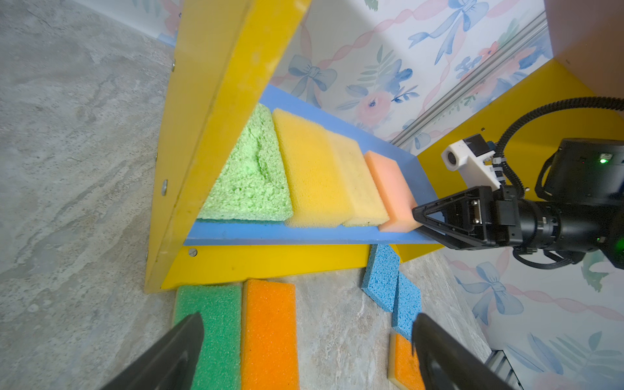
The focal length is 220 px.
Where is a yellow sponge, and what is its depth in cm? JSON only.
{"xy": [319, 198], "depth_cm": 19.5}
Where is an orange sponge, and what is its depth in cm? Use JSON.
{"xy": [269, 362], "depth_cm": 24.8}
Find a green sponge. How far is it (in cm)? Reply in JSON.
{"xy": [250, 194], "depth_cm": 16.2}
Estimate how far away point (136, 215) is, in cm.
25.4
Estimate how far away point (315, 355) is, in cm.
30.2
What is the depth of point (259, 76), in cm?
6.2
